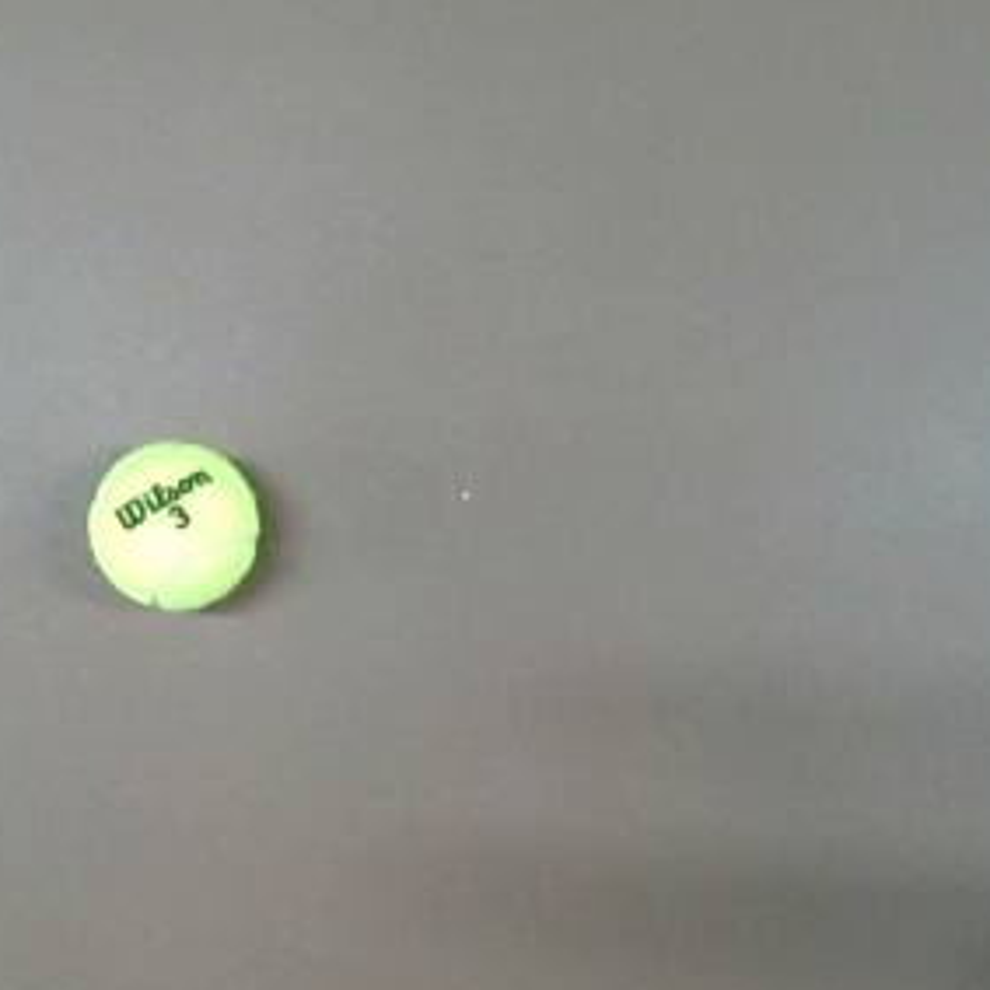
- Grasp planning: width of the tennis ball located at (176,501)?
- The width of the tennis ball located at (176,501) is 0.067 m.
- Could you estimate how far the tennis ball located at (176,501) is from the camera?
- In this image, the depth of the tennis ball located at (176,501) is roughly 0.529 m.
